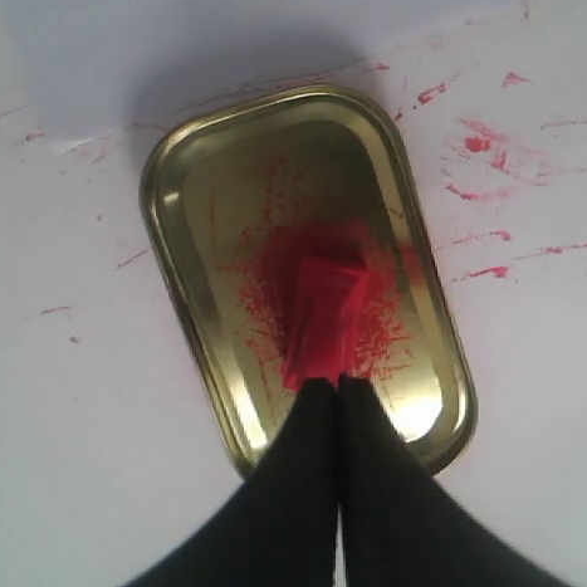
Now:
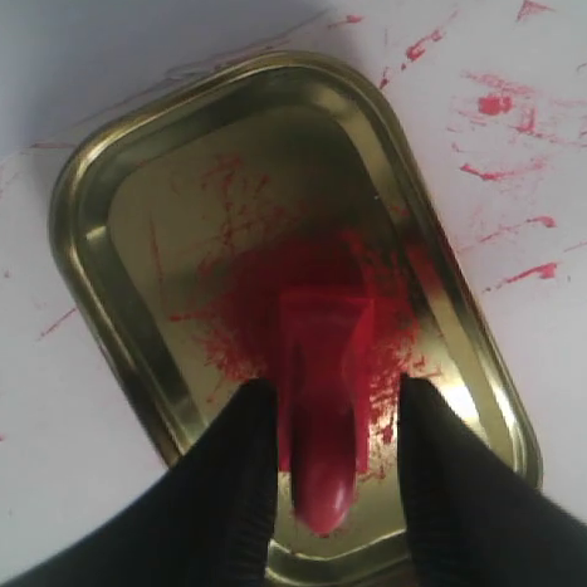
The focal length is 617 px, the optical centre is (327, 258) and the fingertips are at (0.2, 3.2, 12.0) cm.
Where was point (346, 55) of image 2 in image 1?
[373, 93]
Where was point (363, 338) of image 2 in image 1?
[357, 302]
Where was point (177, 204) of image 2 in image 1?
[233, 184]
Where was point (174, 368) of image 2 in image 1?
[213, 305]
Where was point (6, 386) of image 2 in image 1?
[86, 301]
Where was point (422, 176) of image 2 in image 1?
[417, 190]
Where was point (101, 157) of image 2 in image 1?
[183, 141]
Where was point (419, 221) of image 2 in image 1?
[410, 223]
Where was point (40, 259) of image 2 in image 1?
[126, 210]
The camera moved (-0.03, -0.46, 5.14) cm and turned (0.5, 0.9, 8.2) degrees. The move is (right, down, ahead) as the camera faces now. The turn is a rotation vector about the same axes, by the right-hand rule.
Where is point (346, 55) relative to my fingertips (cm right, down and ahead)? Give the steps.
Same point in image 1: (373, 93)
Lens distortion: small
With the camera's turn undone = (373, 93) rotated by (-0.5, -0.9, -8.2) degrees = (340, 95)
Shift in y = 95 − 55 = 40 px
Pixels from centre = 95 − 258 = -163 px
Depth = (focal length × move down − pixels from centre × move ahead) ÷ shift = (617 × (-0.46) − (-163) × 5.14) ÷ 40 = (-283.82 − (-837.82)) ÷ 40 = 554 ÷ 40 = 13.8 cm
Right of the camera = (x − centre x) × depth ÷ focal length = (346 − 327) × 13.8 ÷ 617 = 0.4 cm
Down from the camera = (y − centre y) × depth ÷ focal length = (55 − 258) × 13.8 ÷ 617 = -4.5 cm
From the fingertips = (right, down, depth) − fingertips = (0.4, -4.5, 13.8) − (0.2, 3.2, 12.0) = (0.2, -7.7, 1.8) cm
Between the fingers? no
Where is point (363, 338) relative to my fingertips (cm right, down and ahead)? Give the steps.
Same point in image 1: (357, 302)
Lens distortion: small
With the camera's turn undone = (357, 302) rotated by (-0.5, -0.9, -8.2) degrees = (354, 303)
Shift in y = 303 − 338 = -35 px
Pixels from centre = 303 − 258 = 45 px
Depth = (focal length × move down − pixels from centre × move ahead) ÷ shift = (617 × (-0.46) − 45 × 5.14) ÷ (-35) = (-283.82 − 231.3) ÷ (-35) = -515.12 ÷ (-35) = 14.7 cm
Right of the camera = (x − centre x) × depth ÷ focal length = (363 − 327) × 14.7 ÷ 617 = 0.9 cm
Down from the camera = (y − centre y) × depth ÷ focal length = (338 − 258) × 14.7 ÷ 617 = 1.9 cm
From the fingertips = (right, down, depth) − fingertips = (0.9, 1.9, 14.7) − (0.2, 3.2, 12.0) = (0.7, -1.3, 2.7) cm
Between the fingers? no
